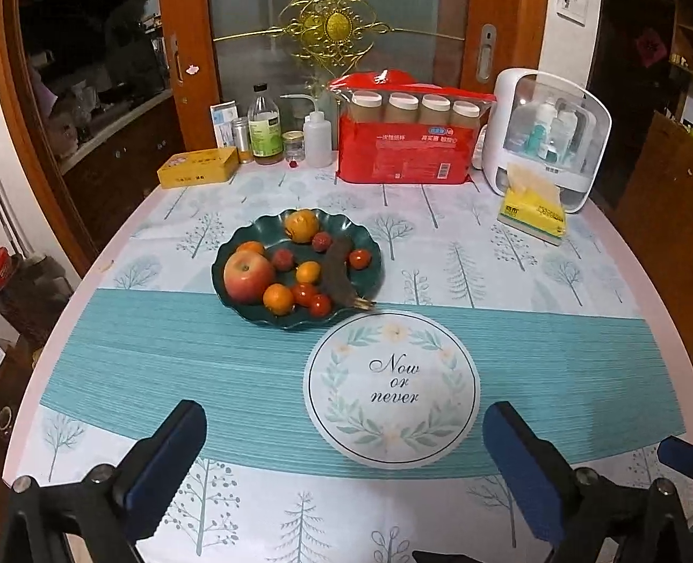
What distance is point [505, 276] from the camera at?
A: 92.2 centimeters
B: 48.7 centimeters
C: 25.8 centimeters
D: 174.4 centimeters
B
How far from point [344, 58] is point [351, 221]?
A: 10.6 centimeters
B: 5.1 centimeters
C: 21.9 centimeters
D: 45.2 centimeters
D
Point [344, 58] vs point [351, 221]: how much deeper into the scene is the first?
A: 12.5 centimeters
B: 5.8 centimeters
A
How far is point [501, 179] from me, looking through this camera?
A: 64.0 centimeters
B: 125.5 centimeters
A
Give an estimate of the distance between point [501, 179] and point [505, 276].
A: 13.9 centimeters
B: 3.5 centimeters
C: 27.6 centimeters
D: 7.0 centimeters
C
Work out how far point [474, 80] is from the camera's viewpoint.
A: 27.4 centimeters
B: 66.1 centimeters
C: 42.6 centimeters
B
